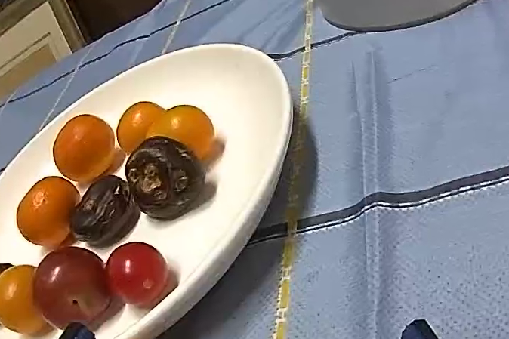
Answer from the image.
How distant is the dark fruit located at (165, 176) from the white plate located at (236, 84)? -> 0.090 metres
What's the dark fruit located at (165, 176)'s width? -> 0.041 metres
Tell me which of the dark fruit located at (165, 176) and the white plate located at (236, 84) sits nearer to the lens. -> The dark fruit
